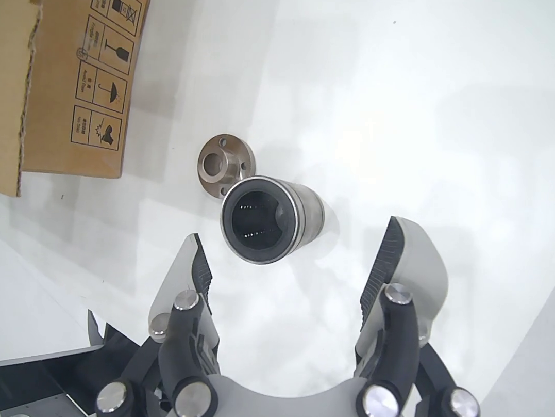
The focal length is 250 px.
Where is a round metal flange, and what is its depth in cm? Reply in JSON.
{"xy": [225, 160], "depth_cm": 20.3}
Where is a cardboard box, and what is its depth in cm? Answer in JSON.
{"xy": [52, 51], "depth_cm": 17.9}
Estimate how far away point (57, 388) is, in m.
0.549
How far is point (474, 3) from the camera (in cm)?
15.5
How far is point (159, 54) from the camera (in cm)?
24.2
